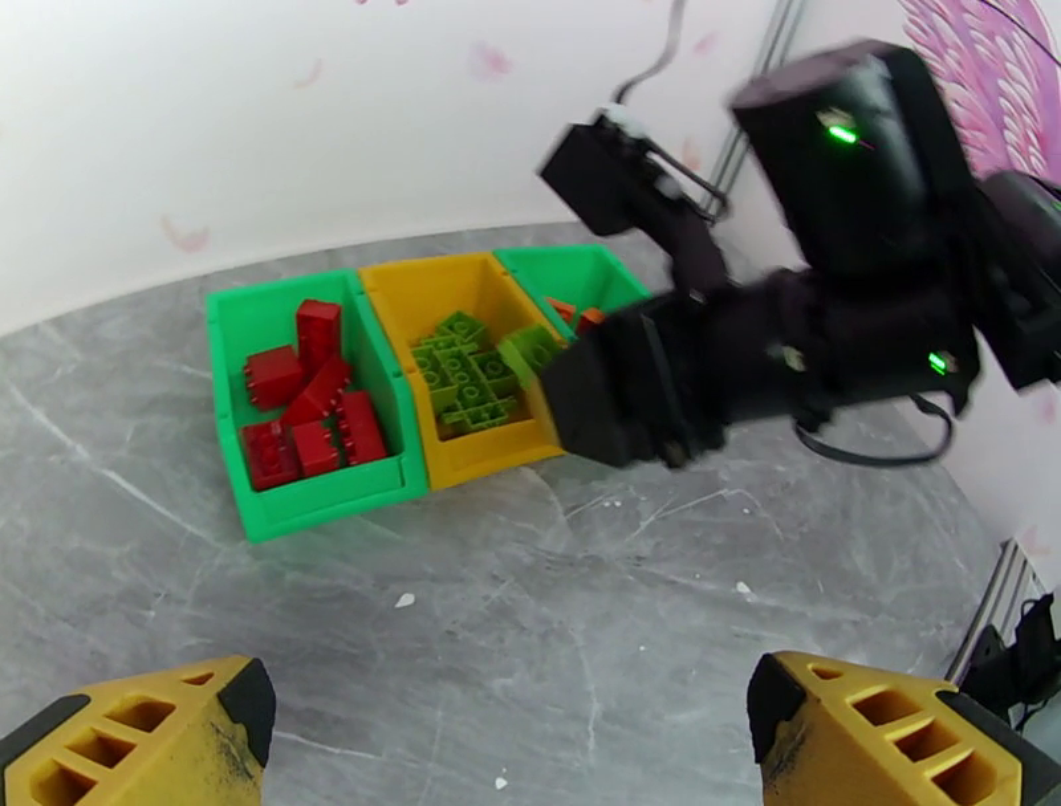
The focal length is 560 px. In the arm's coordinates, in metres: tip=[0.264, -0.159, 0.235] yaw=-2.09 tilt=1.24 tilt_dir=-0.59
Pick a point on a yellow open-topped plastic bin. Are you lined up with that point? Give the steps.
Yellow open-topped plastic bin: pixel (414, 294)
Spot straight below the gripper: (427, 786)
Offset right in the image ≈ -0.048 m
Offset up in the image ≈ 0.354 m
Image right, in the arm's axes = (cos(yaw), sin(yaw)) = (cos(-2.09), sin(-2.09)) = (-0.496, -0.868)
Image up, in the arm's axes = (-sin(yaw), cos(yaw)) = (0.868, -0.496)
Move = offset right × image right + offset up × image up = -0.048 × (-0.496, -0.868) + 0.354 × (0.868, -0.496) = (0.331, -0.134) m
New position = tip + move = (0.264, -0.159) + (0.331, -0.134) = (0.595, -0.293) m
Length of the move = √(0.331² + (-0.134)²) = 0.357 m
Lined up (within 0.02 m)? 0.357 ≥ 0.02, so no
